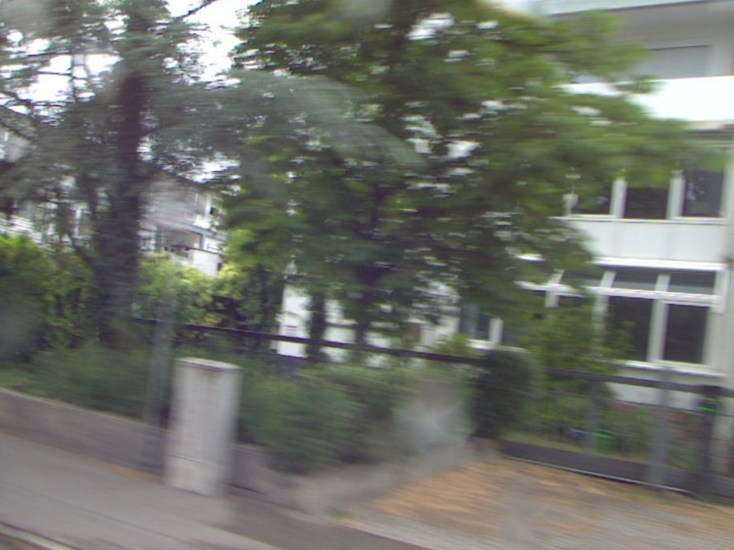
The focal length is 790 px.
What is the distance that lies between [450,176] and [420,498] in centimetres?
439

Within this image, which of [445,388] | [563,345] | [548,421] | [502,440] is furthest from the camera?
[563,345]

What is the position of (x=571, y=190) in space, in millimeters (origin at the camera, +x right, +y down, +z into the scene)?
(2275, -900, 9456)

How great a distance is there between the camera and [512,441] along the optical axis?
12588 mm

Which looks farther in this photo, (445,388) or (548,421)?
(548,421)

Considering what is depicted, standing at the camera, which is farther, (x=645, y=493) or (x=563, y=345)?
(x=563, y=345)

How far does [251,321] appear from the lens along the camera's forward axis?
920 inches

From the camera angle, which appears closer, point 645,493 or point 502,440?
point 645,493

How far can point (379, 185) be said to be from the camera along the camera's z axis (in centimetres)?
1089

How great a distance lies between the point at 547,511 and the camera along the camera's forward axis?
824 centimetres

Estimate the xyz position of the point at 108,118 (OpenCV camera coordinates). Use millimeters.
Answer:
(-2109, -1234, 6289)

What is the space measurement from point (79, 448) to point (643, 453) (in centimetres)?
886

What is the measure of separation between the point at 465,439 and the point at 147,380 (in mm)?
5420

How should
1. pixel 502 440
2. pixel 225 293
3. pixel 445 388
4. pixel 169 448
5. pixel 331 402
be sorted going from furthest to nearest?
pixel 225 293
pixel 502 440
pixel 445 388
pixel 169 448
pixel 331 402

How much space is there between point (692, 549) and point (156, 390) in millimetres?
5097

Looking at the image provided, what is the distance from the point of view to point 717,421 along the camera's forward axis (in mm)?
10496

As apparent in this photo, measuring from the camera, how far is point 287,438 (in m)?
6.39

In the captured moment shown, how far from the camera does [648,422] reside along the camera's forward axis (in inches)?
500

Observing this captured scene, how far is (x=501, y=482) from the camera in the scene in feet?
31.2

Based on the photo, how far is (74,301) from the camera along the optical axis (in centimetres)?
1906

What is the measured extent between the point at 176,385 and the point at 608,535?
4.23m

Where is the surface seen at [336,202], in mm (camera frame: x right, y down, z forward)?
(-376, -814, 9357)

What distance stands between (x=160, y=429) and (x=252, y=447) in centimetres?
94
